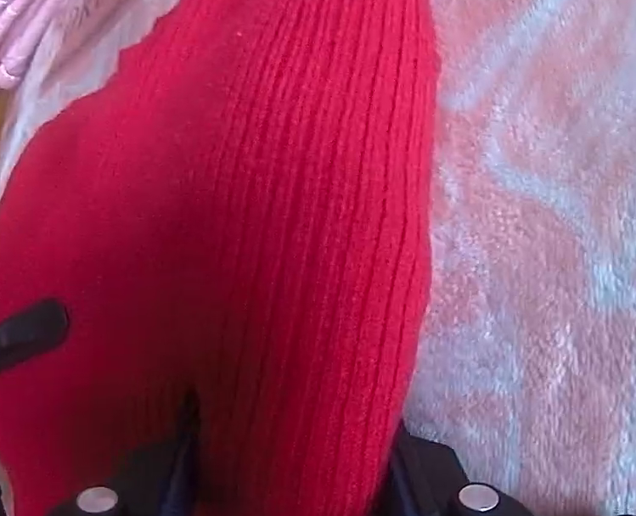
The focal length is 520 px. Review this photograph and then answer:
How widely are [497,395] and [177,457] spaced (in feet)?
0.206

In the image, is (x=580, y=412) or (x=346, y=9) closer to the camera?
(x=580, y=412)

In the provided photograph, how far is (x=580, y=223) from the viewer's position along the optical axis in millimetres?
91

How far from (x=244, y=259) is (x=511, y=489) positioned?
6.8 cm

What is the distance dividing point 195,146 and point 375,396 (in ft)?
0.211

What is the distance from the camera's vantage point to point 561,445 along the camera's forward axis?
3.33 inches

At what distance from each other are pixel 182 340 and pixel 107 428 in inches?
1.81

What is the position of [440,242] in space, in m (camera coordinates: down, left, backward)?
(-0.003, -0.027, -0.113)

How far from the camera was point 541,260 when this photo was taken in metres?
0.096

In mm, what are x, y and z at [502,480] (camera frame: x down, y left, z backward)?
(43, -36, -91)

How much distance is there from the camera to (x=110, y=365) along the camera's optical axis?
13.2cm

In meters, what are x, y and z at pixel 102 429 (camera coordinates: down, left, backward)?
(0.047, 0.059, -0.131)

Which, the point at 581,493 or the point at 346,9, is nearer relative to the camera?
the point at 581,493

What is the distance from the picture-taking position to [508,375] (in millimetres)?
96

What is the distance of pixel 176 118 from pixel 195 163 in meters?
0.029

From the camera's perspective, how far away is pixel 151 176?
0.419 feet

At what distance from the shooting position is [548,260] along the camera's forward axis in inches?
3.73

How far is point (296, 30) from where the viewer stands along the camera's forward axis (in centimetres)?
10.5

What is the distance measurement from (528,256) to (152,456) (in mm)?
82

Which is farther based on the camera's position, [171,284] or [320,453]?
[171,284]

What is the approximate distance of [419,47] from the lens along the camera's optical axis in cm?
10.5
